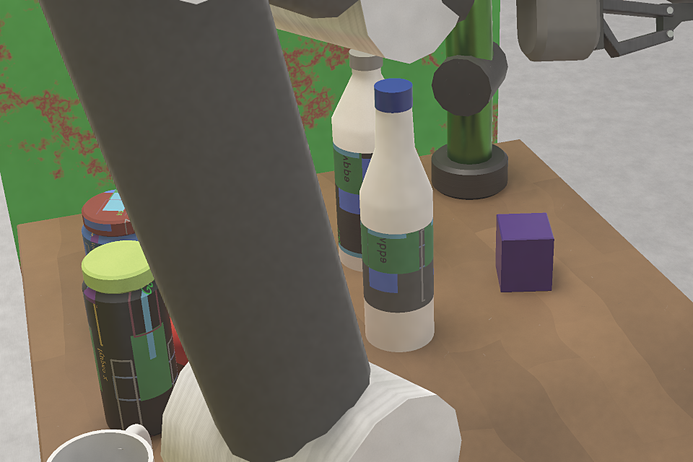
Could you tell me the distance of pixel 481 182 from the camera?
3.984 feet

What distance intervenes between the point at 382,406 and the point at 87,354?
1.733 feet

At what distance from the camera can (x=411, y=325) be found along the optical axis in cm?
97.8

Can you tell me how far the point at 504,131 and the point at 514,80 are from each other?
404 millimetres

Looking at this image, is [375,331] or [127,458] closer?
[127,458]

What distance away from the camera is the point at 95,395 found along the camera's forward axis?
37.63 inches

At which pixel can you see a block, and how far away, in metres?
(524, 252), 1.044 metres

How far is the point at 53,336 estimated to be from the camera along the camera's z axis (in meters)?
1.034

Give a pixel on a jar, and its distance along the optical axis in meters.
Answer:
(128,336), 0.851 meters

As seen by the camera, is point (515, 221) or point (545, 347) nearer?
point (545, 347)

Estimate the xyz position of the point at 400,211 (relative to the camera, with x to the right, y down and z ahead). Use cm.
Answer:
(4.3, -1.5, 92.5)

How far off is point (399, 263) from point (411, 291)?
0.099 ft

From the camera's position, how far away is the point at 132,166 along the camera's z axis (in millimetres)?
439

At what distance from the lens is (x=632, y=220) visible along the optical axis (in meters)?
2.956

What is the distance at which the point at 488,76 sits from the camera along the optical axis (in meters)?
1.157

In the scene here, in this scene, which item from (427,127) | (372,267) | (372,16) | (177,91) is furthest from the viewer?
(427,127)

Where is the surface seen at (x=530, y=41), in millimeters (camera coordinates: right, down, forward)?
(116, -119, 731)

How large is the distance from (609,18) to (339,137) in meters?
3.467

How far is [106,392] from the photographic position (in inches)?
34.86
